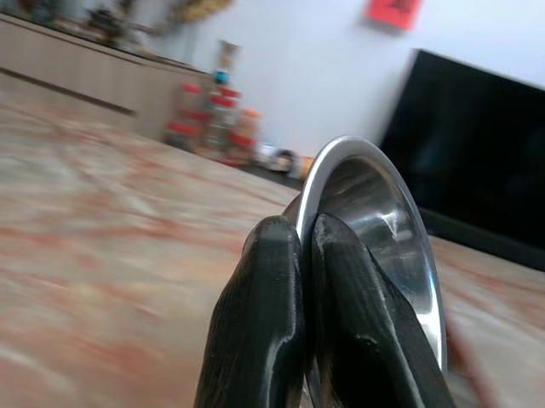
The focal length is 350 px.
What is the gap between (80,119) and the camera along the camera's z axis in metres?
0.818

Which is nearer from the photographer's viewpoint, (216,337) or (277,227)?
(216,337)

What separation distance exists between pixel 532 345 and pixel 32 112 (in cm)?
101.8

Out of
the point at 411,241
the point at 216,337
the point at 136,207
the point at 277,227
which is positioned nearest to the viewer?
the point at 216,337

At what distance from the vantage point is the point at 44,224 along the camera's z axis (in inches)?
14.38

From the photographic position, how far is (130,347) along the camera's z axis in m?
0.251

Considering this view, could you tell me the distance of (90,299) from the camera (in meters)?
0.283

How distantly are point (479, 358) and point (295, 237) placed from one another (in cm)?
41.3

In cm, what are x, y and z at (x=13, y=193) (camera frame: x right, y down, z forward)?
(-31.2, -1.1, 40.6)

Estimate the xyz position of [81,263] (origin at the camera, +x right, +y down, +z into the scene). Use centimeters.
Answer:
(-18.4, 5.8, 32.3)

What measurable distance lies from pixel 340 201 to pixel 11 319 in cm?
24.6

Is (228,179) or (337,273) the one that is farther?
(228,179)

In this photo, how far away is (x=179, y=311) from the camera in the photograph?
0.992 feet

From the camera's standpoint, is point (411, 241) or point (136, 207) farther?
point (136, 207)

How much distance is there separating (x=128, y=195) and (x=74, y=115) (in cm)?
47.4

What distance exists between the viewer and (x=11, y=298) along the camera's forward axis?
0.260m

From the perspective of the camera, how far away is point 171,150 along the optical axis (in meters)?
0.814

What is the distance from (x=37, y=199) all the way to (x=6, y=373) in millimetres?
262

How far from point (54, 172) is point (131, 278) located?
273 mm

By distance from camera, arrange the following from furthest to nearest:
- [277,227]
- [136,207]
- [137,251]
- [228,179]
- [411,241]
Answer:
[228,179]
[136,207]
[137,251]
[411,241]
[277,227]

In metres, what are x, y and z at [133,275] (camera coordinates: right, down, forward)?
(-0.138, 0.070, 0.330)

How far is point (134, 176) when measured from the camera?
1.889 ft

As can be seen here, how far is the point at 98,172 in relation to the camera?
21.34 inches
